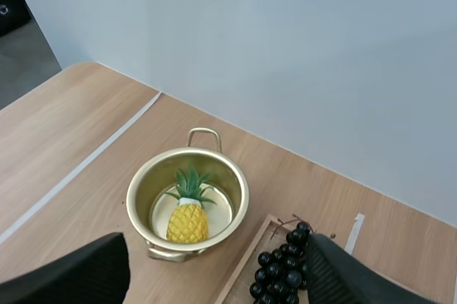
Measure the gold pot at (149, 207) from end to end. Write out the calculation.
True span ≈ 16.4 cm
Opposite edges: (136, 229), (237, 166)
Apparent span = √((237 - 136)² + (229 - 166)²) = 119 px
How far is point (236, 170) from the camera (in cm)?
47.9
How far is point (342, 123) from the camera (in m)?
0.493
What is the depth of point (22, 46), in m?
1.812
